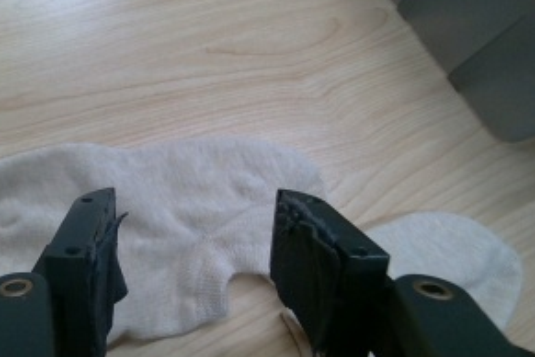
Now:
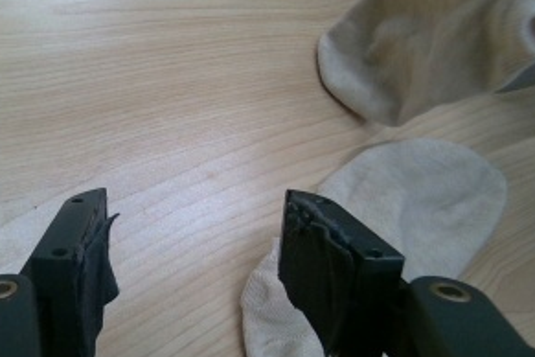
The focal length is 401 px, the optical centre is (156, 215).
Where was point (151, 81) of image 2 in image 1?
[104, 179]
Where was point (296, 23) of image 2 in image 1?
[273, 85]
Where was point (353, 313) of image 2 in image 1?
on the gripper
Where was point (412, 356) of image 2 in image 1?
on the gripper
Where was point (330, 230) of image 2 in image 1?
on the gripper
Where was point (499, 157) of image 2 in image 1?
[513, 221]
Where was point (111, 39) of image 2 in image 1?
[59, 134]
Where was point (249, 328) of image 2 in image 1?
out of view
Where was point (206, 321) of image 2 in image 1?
out of view
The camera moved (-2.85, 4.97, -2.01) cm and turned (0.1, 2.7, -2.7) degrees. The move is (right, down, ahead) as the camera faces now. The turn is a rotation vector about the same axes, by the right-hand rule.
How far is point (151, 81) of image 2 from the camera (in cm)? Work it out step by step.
In image 1: (104, 179)
Lens distortion: small
Without the rotation = (104, 179) rotated by (-0.1, -2.7, 2.7) degrees = (86, 177)
Parallax in y = 177 - 81 = 96 px
Pixels from centre = 177 - 215 = -38 px
Depth = (focal length · move down - pixels from centre · move ahead) / parallax = (401 · 4.97 - (-38) · (-2.01)) / 96 = (1992.97 - 76.38) / 96 = 1916.59 / 96 = 20.0 cm
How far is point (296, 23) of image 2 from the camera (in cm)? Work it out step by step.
In image 1: (273, 85)
Lens distortion: small
Without the rotation = (273, 85) rotated by (-0.1, -2.7, 2.7) degrees = (259, 93)
Parallax in y = 93 - 23 = 70 px
Pixels from centre = 93 - 215 = -122 px
Depth = (focal length · move down - pixels from centre · move ahead) / parallax = (401 · 4.97 - (-122) · (-2.01)) / 70 = (1992.97 - 245.22) / 70 = 1747.75 / 70 = 25.0 cm
